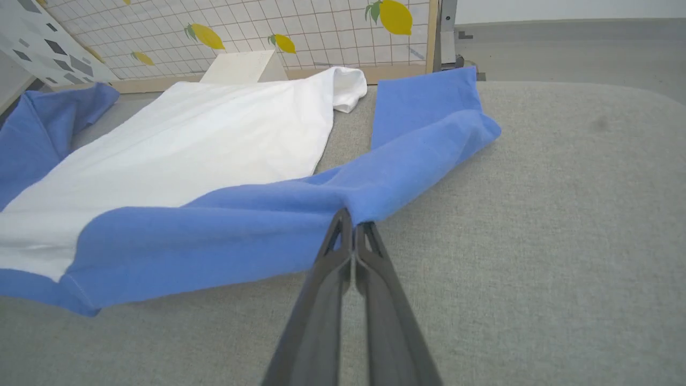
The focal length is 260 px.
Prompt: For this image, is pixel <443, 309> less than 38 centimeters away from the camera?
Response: Yes.

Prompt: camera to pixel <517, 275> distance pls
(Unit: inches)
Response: 7.1 inches.

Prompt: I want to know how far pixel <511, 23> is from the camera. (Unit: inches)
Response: 30.9 inches.

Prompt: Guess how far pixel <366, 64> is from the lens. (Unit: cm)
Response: 79.5 centimeters.

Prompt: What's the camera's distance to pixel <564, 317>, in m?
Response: 0.162 meters.

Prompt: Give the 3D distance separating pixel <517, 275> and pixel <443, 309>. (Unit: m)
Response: 0.057 meters.

